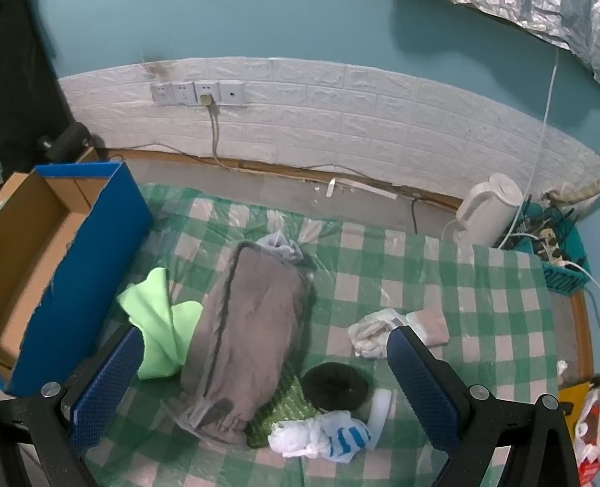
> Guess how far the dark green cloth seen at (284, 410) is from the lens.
About 264 mm
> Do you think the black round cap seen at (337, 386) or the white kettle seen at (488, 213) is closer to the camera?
The black round cap
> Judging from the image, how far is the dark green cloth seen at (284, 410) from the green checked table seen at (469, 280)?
About 295 mm
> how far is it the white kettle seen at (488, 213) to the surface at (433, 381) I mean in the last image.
About 793 mm
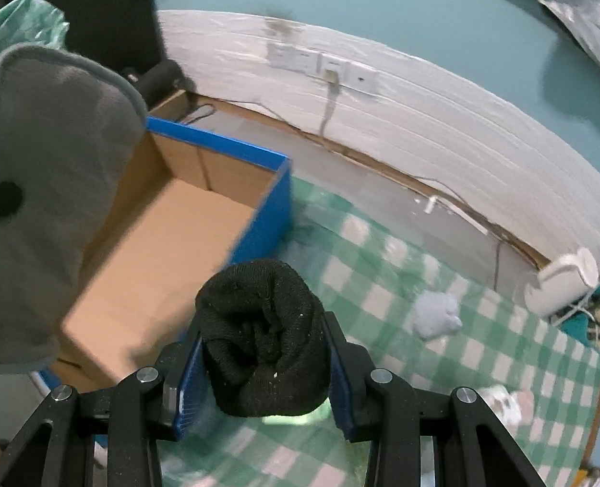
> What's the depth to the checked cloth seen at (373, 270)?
About 344 mm
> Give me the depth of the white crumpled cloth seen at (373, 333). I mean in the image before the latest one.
About 292 mm
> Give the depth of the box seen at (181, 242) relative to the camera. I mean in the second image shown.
About 356 mm
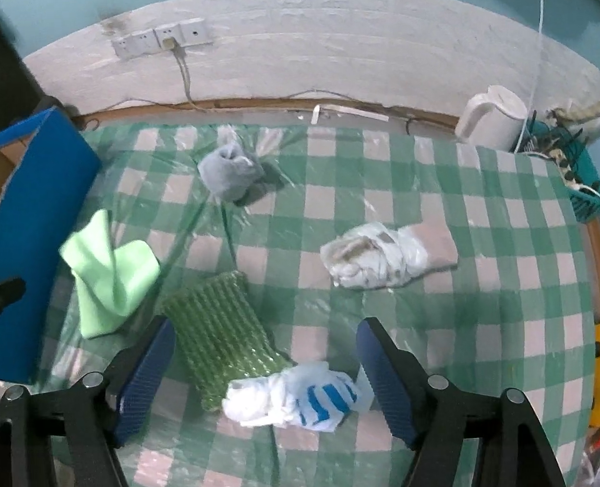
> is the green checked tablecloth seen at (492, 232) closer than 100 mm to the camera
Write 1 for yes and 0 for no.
0
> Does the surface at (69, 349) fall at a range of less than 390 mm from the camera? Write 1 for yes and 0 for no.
1
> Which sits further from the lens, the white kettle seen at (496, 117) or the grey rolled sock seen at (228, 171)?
The white kettle
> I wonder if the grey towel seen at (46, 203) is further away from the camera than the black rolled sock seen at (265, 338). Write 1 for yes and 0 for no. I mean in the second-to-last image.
1
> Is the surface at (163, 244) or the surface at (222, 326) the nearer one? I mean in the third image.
The surface at (222, 326)
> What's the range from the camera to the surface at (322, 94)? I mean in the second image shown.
About 813 mm
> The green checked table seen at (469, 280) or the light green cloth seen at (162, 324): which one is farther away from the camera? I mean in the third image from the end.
The green checked table
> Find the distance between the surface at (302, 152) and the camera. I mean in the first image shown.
About 926 mm
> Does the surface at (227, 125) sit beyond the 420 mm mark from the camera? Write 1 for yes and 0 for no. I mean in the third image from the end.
1
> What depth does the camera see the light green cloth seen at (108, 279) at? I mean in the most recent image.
About 228 mm
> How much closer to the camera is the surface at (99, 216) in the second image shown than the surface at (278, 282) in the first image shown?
155 mm
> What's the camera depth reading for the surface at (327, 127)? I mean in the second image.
About 910 mm
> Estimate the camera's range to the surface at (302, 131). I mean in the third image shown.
About 304 mm
